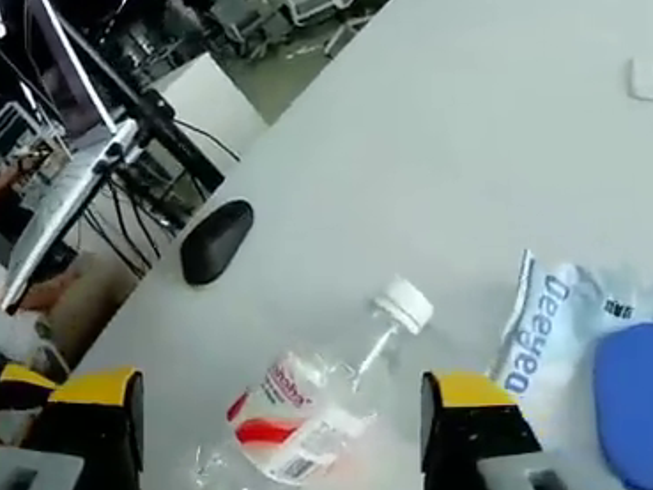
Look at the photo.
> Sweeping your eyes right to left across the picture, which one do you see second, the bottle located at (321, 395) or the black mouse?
The black mouse.
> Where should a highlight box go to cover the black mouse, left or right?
Left.
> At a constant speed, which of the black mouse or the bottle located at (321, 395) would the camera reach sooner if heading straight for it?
The bottle.
